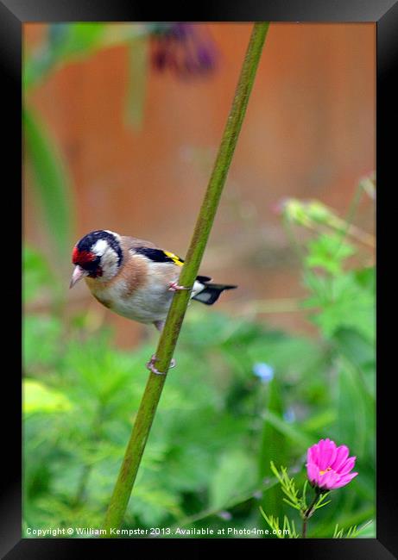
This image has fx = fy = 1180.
The scene depth at the green plant stem located at (186, 281) is 73 cm.
The scene depth at the bird is 79 cm.
From the green plant stem located at (186, 281) to the bird located at (135, 277) it is 7 cm.
The bird measures 5 cm across.
